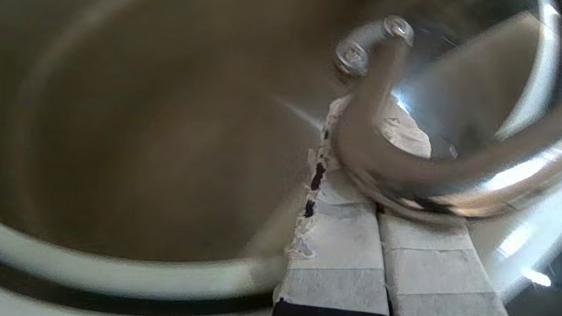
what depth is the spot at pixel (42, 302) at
Its depth is about 13.1 centimetres.
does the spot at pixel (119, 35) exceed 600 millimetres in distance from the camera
No
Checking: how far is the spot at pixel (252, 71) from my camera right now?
About 31.5 centimetres from the camera.
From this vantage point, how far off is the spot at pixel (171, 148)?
Around 29.1 centimetres.
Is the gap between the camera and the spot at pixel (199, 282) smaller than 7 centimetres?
No
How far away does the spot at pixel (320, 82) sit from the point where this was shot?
The camera is 30.5 centimetres from the spot at pixel (320, 82).
